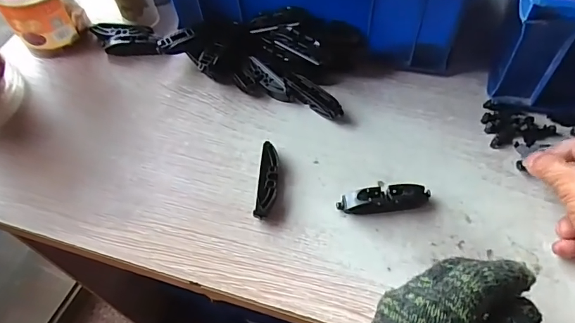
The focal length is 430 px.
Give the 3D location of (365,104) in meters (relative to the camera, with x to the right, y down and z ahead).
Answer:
(0.084, -0.061, 0.459)

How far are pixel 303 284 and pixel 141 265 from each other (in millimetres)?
140

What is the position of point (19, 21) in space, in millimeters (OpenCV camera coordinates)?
(-306, -160, 489)

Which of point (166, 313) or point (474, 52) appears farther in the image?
point (166, 313)

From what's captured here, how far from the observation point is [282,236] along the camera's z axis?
0.382 metres

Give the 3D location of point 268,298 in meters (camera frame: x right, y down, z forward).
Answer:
(-0.016, 0.113, 0.352)

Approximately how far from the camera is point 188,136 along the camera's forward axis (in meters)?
0.453

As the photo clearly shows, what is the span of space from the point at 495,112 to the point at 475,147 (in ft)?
0.158

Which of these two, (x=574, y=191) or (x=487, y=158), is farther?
(x=487, y=158)

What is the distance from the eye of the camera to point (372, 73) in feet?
1.590

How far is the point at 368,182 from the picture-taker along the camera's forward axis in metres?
0.406

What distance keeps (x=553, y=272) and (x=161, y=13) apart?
52.4 cm

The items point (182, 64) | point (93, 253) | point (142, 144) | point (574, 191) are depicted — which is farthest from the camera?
point (182, 64)

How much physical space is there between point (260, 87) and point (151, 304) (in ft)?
2.141

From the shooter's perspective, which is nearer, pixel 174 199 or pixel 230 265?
pixel 230 265

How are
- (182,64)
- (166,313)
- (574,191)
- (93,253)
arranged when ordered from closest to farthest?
(574,191), (93,253), (182,64), (166,313)

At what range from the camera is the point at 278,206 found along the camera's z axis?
1.305ft

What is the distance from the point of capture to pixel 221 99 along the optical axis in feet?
1.568

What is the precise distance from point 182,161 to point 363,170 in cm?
18.2

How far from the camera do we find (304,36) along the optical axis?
444mm

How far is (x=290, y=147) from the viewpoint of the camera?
0.435 meters

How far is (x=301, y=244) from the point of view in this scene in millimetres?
378

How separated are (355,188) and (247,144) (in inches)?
4.73
